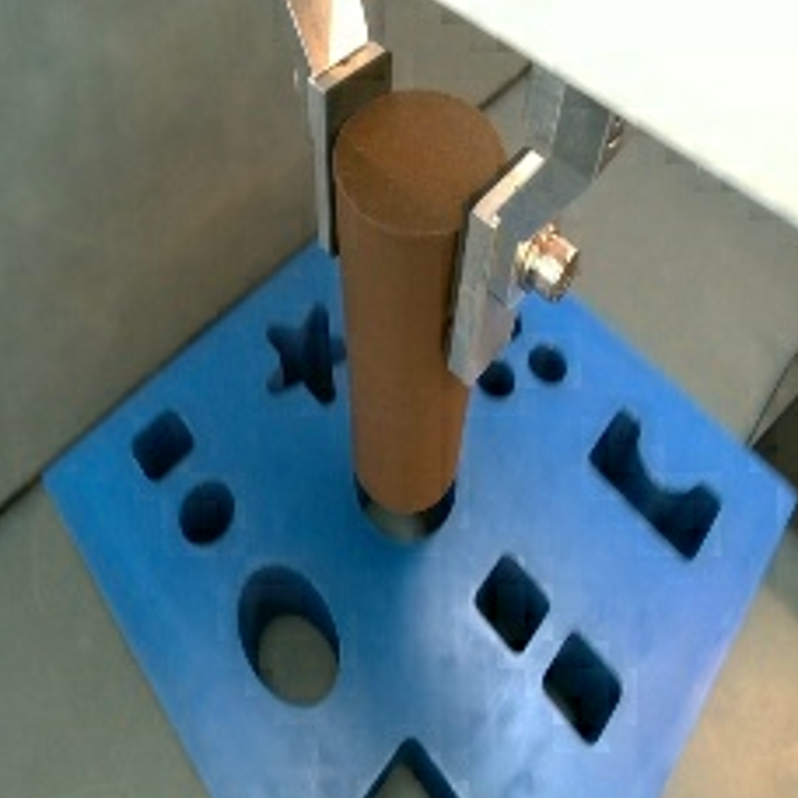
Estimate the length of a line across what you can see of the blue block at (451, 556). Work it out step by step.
True span ≈ 23.3 cm
Endpoints: (200, 773), (659, 377)
Apparent span = √((659 - 200)² + (773 - 377)²) = 606 px
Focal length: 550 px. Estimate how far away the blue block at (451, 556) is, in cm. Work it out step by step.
Depth = focal length · true span / apparent span = 550 · 23.3 / 606 = 21.1 cm
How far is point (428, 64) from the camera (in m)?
0.410
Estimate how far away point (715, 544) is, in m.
0.226
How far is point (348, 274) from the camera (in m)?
0.141
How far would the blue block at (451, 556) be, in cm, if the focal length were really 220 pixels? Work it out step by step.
Depth = focal length · true span / apparent span = 220 · 23.3 / 606 = 8.5 cm
